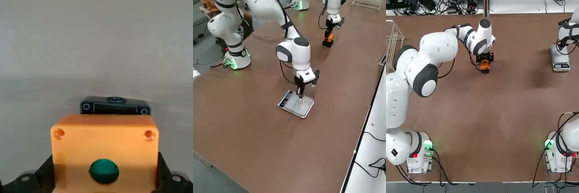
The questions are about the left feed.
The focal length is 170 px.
the flat black block at column 116, row 106 separation from fingertips: 2 inches.
wrist-cam end effector alignment to the orange button box at column 103, row 142: 0 inches left, 1 inch up.
